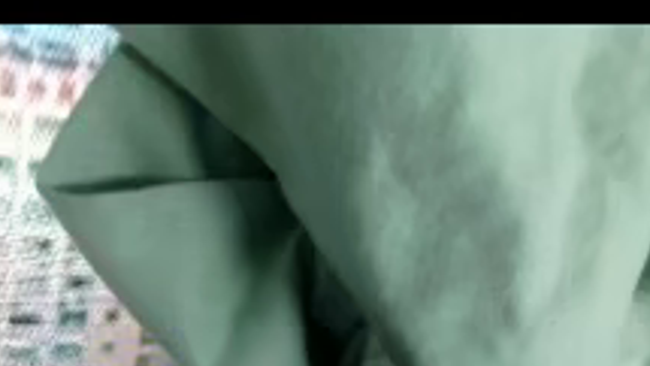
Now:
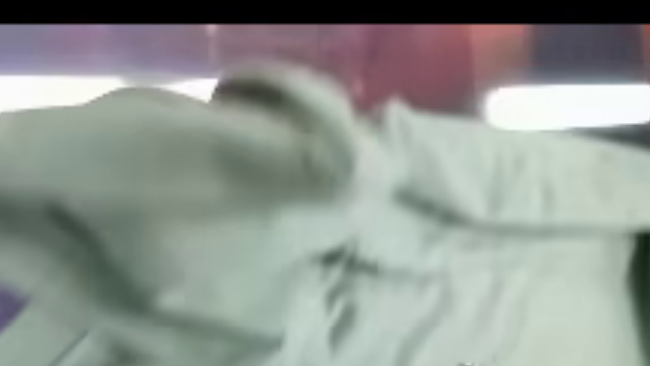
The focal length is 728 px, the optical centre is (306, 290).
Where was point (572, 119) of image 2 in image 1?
out of view
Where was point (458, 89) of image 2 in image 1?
out of view
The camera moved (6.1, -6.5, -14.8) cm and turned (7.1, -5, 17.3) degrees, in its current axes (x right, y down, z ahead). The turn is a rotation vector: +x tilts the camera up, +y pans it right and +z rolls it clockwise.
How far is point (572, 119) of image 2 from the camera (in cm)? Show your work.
Same point in image 1: out of view, so can't triangulate
Depth ≈ 39.8 cm
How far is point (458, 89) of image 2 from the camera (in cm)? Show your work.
Same point in image 1: out of view, so can't triangulate
Depth ≈ 35.3 cm
